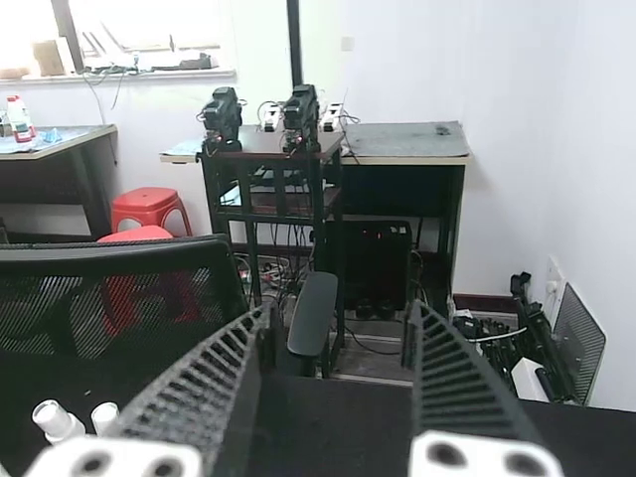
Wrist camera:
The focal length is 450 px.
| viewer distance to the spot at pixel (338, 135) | 1.35 meters. |
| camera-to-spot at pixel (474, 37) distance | 1.50 meters. |
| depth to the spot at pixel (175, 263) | 0.47 meters. |
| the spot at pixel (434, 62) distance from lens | 1.58 meters. |
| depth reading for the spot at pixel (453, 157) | 1.32 meters. |
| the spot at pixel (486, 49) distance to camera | 1.50 meters. |
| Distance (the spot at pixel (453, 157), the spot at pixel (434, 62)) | 0.46 meters. |
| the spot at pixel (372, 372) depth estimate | 1.47 meters. |
